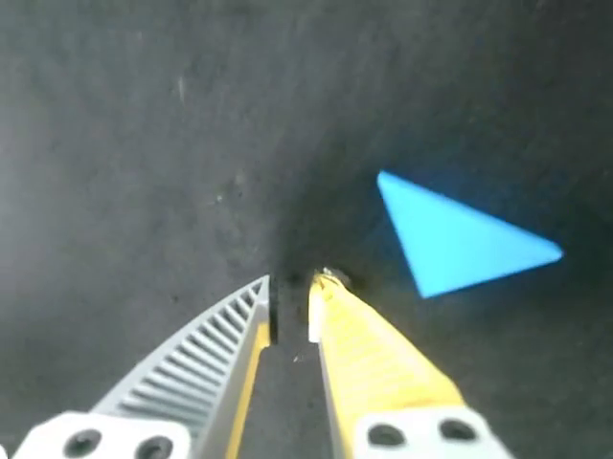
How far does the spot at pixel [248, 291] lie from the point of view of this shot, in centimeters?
11.5
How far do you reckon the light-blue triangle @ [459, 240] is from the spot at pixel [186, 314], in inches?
3.4
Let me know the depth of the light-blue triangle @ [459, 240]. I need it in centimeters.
11.7
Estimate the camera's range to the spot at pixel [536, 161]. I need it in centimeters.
10.9
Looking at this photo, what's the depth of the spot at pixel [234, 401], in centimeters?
9.2
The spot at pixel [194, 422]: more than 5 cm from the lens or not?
yes
